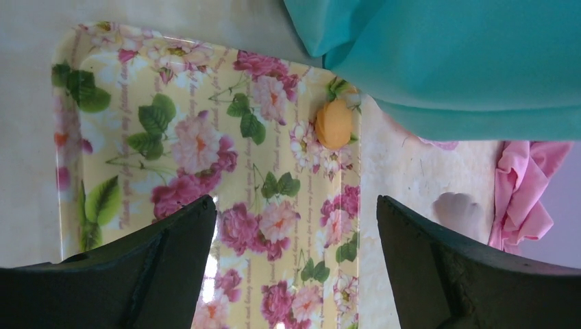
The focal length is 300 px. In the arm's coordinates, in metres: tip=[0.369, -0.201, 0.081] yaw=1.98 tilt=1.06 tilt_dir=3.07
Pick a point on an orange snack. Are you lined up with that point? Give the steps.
Orange snack: pixel (334, 123)
Where the gripper would land if it went straight down: (235, 194)
Gap right in the image ≈ 0.078 m
Gap up in the image ≈ 0.054 m
Image right, in the arm's axes = (cos(yaw), sin(yaw)) = (cos(1.98), sin(1.98)) = (-0.398, 0.917)
Image up, in the arm's axes = (-sin(yaw), cos(yaw)) = (-0.917, -0.398)
Move = gap right × image right + gap up × image up = 0.078 × (-0.398, 0.917) + 0.054 × (-0.917, -0.398) = (-0.081, 0.050) m
Target = tip + move = (0.369, -0.201) + (-0.081, 0.050) = (0.288, -0.151) m
Length of the move = √((-0.081)² + 0.050²) = 0.095 m
Lined up (within 0.02 m)? 0.095 ≥ 0.02, so no
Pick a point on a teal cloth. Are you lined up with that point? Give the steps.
Teal cloth: pixel (464, 65)
Where the gripper would land if it went straight down: (235, 194)
Gap right in the image ≈ 0.045 m
Gap up in the image ≈ 0.063 m
Image right, in the arm's axes = (cos(yaw), sin(yaw)) = (cos(1.98), sin(1.98)) = (-0.398, 0.917)
Image up, in the arm's axes = (-sin(yaw), cos(yaw)) = (-0.917, -0.398)
Move = gap right × image right + gap up × image up = 0.045 × (-0.398, 0.917) + 0.063 × (-0.917, -0.398) = (-0.076, 0.016) m
Target = tip + move = (0.369, -0.201) + (-0.076, 0.016) = (0.293, -0.185) m
Length of the move = √((-0.076)² + 0.016²) = 0.078 m
Lined up (within 0.02 m)? 0.078 ≥ 0.02, so no
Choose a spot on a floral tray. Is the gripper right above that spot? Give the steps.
Floral tray: pixel (184, 112)
Where the gripper would land if it went straight down: (235, 194)
Gap right in the image ≈ -0.035 m
Gap up in the image ≈ 0.050 m
Image right, in the arm's axes = (cos(yaw), sin(yaw)) = (cos(1.98), sin(1.98)) = (-0.398, 0.917)
Image up, in the arm's axes = (-sin(yaw), cos(yaw)) = (-0.917, -0.398)
Move = gap right × image right + gap up × image up = -0.035 × (-0.398, 0.917) + 0.050 × (-0.917, -0.398) = (-0.032, -0.052) m
Target = tip + move = (0.369, -0.201) + (-0.032, -0.052) = (0.337, -0.253) m
Length of the move = √((-0.032)² + (-0.052)²) = 0.061 m
Lined up (within 0.02 m)? 0.061 ≥ 0.02, so no
